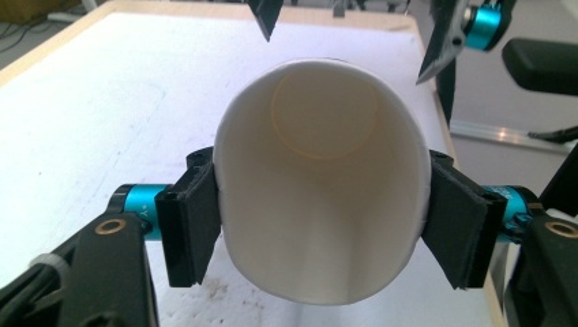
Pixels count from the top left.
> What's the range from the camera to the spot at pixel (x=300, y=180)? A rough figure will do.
about 124 millimetres
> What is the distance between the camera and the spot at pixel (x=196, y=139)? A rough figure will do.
about 289 millimetres
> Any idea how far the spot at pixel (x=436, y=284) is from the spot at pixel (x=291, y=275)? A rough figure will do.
about 147 millimetres
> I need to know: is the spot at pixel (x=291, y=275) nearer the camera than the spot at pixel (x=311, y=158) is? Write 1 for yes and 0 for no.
1
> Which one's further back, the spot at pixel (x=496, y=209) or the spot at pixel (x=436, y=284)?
the spot at pixel (x=436, y=284)
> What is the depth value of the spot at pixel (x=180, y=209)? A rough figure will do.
about 72 millimetres
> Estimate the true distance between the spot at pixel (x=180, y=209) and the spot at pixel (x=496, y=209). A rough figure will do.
about 72 millimetres
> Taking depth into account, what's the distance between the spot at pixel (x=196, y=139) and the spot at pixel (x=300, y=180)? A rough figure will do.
about 192 millimetres
